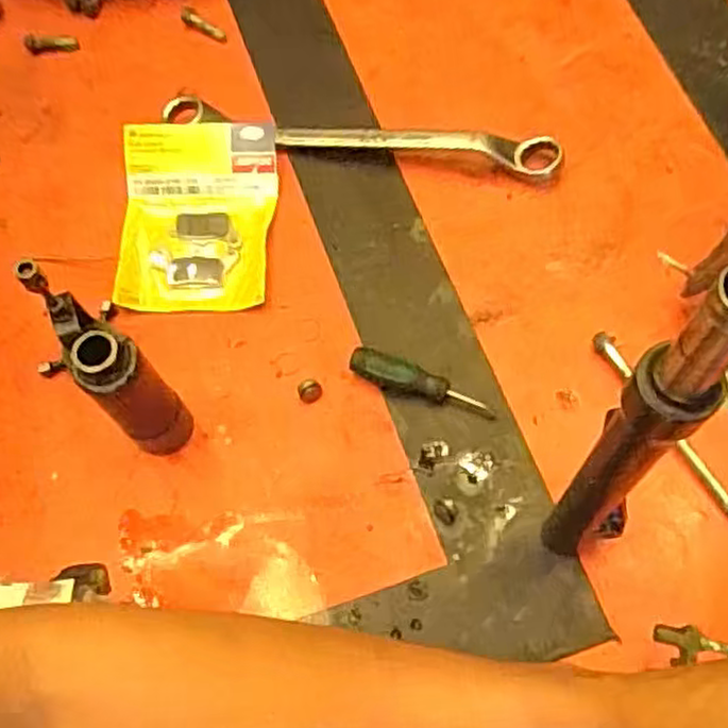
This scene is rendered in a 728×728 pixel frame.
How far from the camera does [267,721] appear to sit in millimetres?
272

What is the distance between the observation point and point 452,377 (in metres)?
0.688

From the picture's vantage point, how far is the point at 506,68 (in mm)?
873

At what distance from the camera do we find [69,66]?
93.0cm

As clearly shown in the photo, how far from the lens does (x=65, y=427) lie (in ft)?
2.313

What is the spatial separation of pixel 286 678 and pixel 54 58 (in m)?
0.866

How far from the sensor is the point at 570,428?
0.657m

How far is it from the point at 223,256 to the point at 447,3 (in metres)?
0.419

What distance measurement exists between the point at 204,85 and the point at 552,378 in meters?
0.511

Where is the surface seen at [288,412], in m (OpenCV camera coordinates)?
(-0.067, 0.047, 0.687)

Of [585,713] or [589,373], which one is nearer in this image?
[585,713]

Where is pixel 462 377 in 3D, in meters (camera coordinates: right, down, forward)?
(0.091, 0.015, 0.687)

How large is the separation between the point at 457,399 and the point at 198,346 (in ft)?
0.827

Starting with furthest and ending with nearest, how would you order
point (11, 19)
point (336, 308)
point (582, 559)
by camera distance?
point (11, 19) → point (336, 308) → point (582, 559)

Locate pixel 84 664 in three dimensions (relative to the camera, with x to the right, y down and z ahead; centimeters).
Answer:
(-9.9, 10.8, 26.3)

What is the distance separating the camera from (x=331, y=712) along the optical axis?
0.915 ft

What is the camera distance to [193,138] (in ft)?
2.664

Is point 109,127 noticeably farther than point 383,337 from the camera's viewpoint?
Yes

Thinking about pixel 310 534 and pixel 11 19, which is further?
pixel 11 19

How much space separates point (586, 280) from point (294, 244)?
0.283 meters

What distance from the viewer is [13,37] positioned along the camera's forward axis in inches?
38.15

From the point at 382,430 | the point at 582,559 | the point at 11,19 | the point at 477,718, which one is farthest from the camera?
the point at 11,19

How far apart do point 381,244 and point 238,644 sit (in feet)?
1.745
